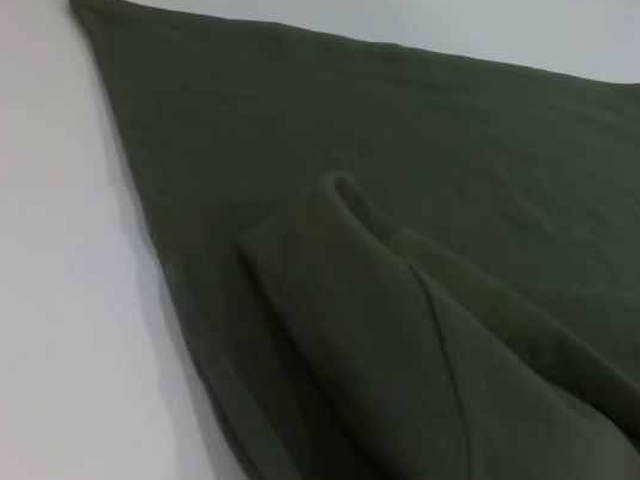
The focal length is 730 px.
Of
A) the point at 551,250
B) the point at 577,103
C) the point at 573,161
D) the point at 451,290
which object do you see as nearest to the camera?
the point at 451,290

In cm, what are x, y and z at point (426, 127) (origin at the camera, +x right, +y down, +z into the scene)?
(6.7, -7.1, 46.6)

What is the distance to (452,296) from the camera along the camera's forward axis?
323 mm

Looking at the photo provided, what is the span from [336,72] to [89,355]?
0.300 meters

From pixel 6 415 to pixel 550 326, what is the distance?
22.6cm

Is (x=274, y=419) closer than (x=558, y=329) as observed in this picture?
Yes

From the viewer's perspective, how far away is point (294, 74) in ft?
1.515

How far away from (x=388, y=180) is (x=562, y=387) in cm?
14.4

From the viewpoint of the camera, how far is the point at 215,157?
355 mm

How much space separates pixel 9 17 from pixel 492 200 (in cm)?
28.8

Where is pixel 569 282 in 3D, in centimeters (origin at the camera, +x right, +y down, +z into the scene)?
(12.4, 2.1, 37.5)

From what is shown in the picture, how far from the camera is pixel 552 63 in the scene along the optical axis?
2.186ft

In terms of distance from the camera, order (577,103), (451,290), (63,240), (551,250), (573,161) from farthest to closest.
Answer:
(577,103)
(573,161)
(551,250)
(451,290)
(63,240)

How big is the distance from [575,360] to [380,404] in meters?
0.111

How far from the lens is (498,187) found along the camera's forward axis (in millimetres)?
433

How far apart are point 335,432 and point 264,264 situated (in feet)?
0.257

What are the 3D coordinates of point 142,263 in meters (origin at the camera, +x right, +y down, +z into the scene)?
(-0.069, 0.009, 0.282)

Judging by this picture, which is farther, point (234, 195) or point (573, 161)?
point (573, 161)

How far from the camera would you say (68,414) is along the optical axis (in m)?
0.219

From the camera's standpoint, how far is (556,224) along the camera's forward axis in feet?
1.381

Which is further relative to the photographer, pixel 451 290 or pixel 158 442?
pixel 451 290

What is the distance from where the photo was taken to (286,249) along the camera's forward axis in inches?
11.80

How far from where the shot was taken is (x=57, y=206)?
29.1cm
